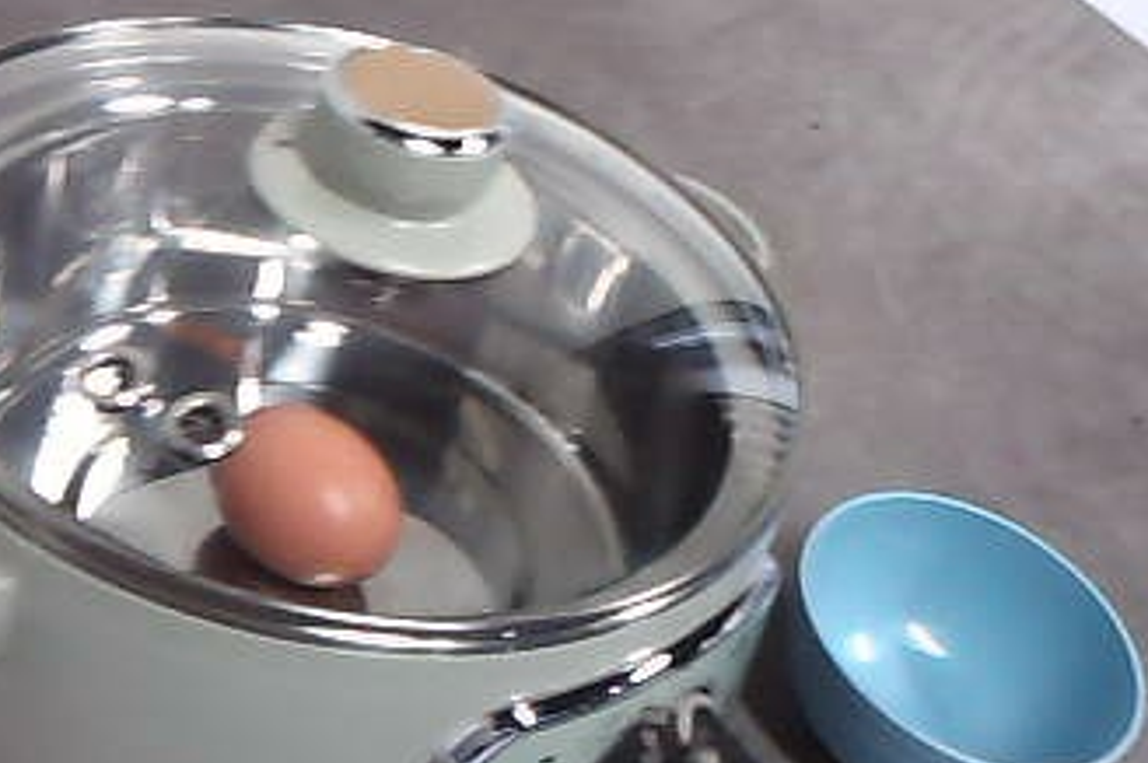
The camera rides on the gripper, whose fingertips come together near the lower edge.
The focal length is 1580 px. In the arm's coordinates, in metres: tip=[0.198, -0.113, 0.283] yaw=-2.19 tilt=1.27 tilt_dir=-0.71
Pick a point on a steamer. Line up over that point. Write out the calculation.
Steamer: pixel (236, 750)
Spot straight below the gripper: below the picture
Gap right in the picture: about -0.044 m
Gap up in the picture: about 0.134 m
Picture right, in the arm's axes = (cos(yaw), sin(yaw)) = (cos(-2.19), sin(-2.19)) = (-0.580, -0.814)
Picture up, in the arm's axes = (-sin(yaw), cos(yaw)) = (0.814, -0.580)
Move = gap right * picture right + gap up * picture up = -0.044 * (-0.580, -0.814) + 0.134 * (0.814, -0.580) = (0.135, -0.042) m
Goal = tip + move = (0.198, -0.113) + (0.135, -0.042) = (0.333, -0.155) m
Length of the move = sqrt(0.135^2 + (-0.042)^2) = 0.141 m
Lined up before the move (within 0.02 m)? 0.141 >= 0.02, so no
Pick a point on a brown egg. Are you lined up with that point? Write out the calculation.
Brown egg: pixel (309, 491)
Spot straight below the gripper: below the picture
Gap right in the picture: about -0.045 m
Gap up in the picture: about 0.235 m
Picture right, in the arm's axes = (cos(yaw), sin(yaw)) = (cos(-2.19), sin(-2.19)) = (-0.580, -0.814)
Picture up, in the arm's axes = (-sin(yaw), cos(yaw)) = (0.814, -0.580)
Move = gap right * picture right + gap up * picture up = -0.045 * (-0.580, -0.814) + 0.235 * (0.814, -0.580) = (0.217, -0.100) m
Goal = tip + move = (0.198, -0.113) + (0.217, -0.100) = (0.415, -0.213) m
Length of the move = sqrt(0.217^2 + (-0.100)^2) = 0.239 m
Lined up (within 0.02 m)? 0.239 >= 0.02, so no
